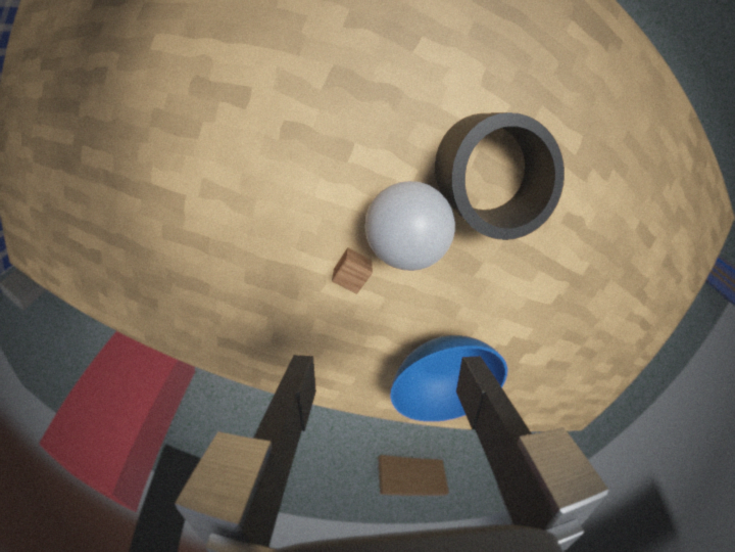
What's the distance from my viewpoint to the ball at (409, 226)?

178 millimeters

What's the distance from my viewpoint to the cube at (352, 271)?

238 millimeters

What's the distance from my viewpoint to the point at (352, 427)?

1696 millimeters

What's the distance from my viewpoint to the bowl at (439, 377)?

339 millimeters

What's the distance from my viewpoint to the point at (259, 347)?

313 millimeters

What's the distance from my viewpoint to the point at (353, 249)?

256 millimeters

